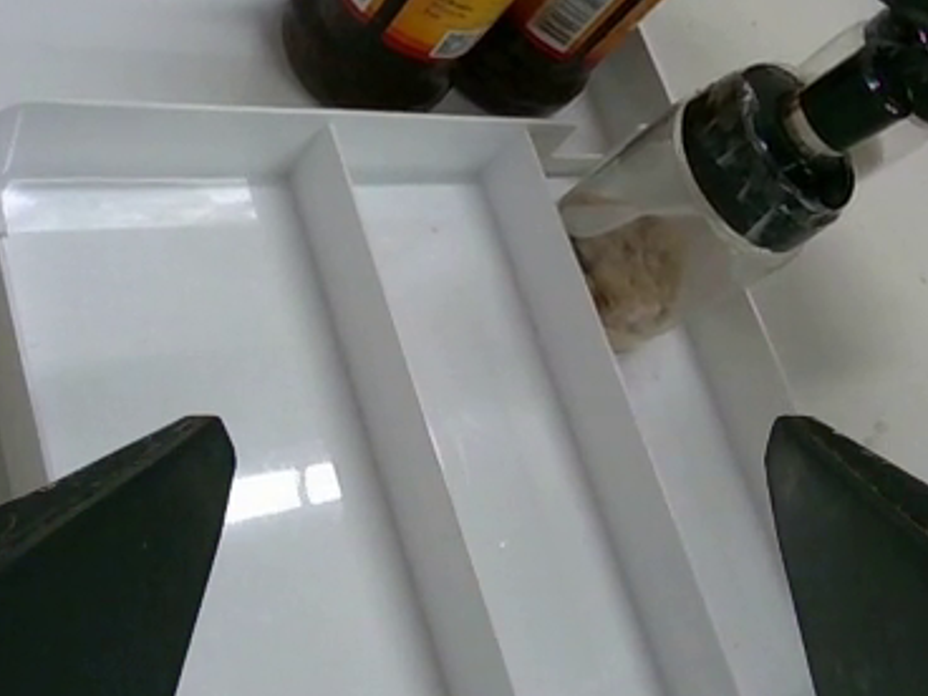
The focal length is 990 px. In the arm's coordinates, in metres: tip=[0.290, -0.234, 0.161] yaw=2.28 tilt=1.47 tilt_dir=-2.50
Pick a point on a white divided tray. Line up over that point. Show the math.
White divided tray: at (498, 679)
Where the gripper would land: (186, 643)
Gap right in the picture ≈ 0.079 m
Gap up in the picture ≈ -0.003 m
Picture right, in the arm's axes = (cos(yaw), sin(yaw)) = (cos(2.28), sin(2.28)) = (-0.651, 0.759)
Picture up, in the arm's axes = (-sin(yaw), cos(yaw)) = (-0.759, -0.651)
Move = gap right × picture right + gap up × picture up = 0.079 × (-0.651, 0.759) + (-0.003) × (-0.759, -0.651) = (-0.049, 0.062) m
Goal = tip + move = (0.290, -0.234) + (-0.049, 0.062) = (0.241, -0.172) m
Length of the move = √((-0.049)² + 0.062²) = 0.079 m
Lined up before moving (within 0.02 m)? 0.079 ≥ 0.02, so no
